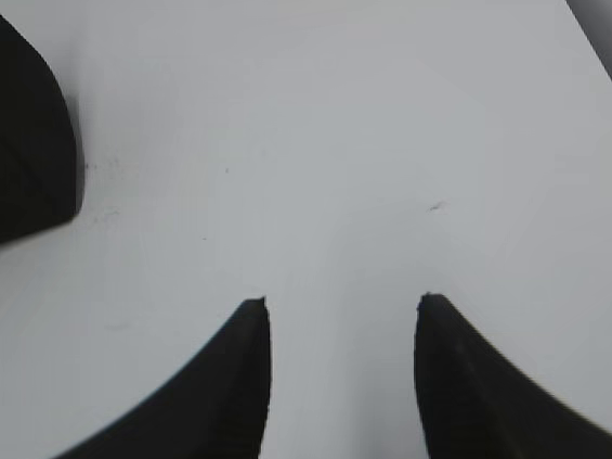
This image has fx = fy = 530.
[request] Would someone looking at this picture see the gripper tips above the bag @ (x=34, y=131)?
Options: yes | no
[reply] no
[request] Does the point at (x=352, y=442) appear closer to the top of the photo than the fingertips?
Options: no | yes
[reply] no
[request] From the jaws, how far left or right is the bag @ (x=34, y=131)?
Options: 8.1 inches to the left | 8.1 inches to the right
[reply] 8.1 inches to the left
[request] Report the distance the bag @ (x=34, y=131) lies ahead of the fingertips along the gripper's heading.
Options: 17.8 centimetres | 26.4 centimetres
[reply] 26.4 centimetres
